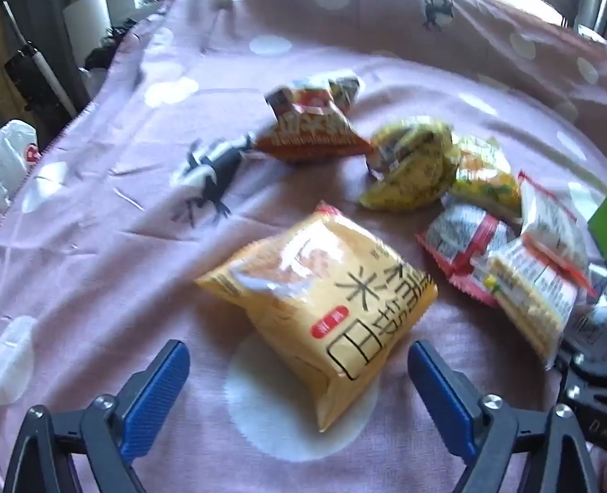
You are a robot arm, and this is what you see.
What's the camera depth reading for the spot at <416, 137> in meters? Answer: around 0.146 m
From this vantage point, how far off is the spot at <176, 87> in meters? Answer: around 0.278 m
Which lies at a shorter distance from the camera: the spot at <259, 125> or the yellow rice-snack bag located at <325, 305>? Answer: the yellow rice-snack bag located at <325, 305>
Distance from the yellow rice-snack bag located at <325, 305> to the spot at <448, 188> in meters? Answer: around 0.122 m
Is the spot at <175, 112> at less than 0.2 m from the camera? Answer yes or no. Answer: no
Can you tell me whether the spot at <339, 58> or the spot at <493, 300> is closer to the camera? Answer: the spot at <493, 300>
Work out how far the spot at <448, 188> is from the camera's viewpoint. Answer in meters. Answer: around 0.164 m
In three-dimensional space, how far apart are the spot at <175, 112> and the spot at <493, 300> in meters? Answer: around 0.305 m
